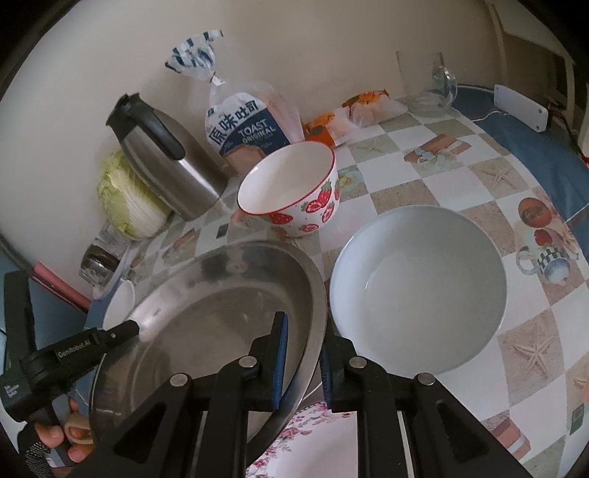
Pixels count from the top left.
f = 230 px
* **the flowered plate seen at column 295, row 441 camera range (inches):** 5.0
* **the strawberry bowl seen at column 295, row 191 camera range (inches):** 10.6
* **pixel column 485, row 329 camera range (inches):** 3.5
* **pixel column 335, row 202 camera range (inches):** 8.9
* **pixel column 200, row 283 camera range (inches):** 8.7
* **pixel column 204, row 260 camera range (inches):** 8.8
